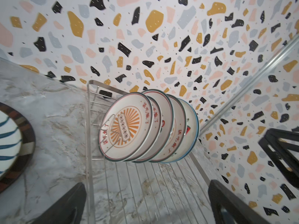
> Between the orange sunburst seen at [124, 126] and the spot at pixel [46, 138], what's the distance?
0.18 m.
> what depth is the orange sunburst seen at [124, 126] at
0.33 m.
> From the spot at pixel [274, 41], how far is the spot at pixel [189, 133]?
0.67 m.
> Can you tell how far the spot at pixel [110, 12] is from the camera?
0.41 m.
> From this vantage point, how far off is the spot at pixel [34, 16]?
0.37 m.
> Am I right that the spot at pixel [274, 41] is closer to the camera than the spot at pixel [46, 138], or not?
No.
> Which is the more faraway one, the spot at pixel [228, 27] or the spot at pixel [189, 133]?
The spot at pixel [228, 27].
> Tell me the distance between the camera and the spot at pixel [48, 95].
0.38 m.
